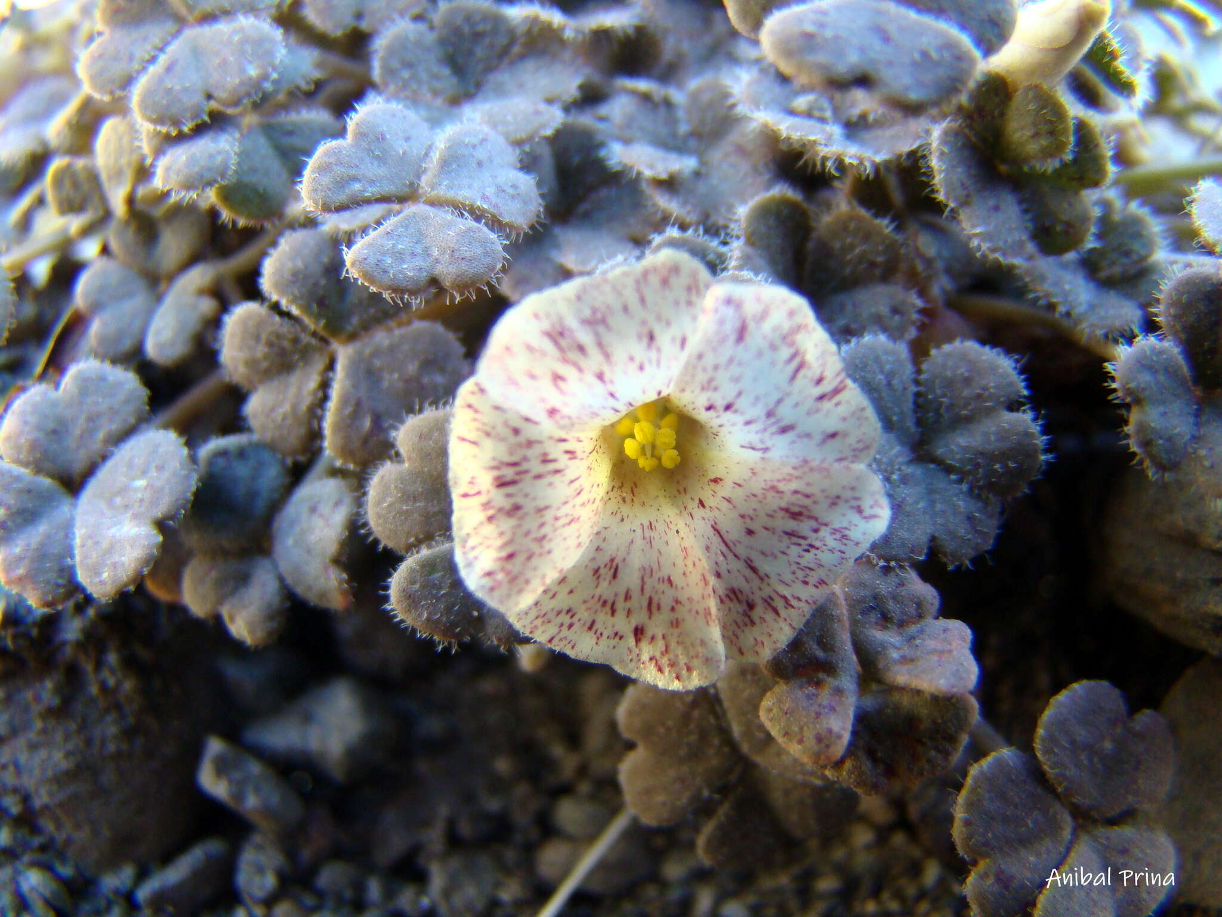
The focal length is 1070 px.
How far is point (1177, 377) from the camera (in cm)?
5.5
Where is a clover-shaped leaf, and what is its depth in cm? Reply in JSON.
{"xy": [412, 222], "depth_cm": 5.6}
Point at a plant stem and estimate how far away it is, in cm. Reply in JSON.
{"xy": [1030, 318], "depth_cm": 6.8}
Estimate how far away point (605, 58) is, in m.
0.073
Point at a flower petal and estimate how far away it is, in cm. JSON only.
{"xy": [595, 342], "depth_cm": 4.5}
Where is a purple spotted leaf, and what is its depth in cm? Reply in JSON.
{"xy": [814, 688], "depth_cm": 5.1}
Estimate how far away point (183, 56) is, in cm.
6.1
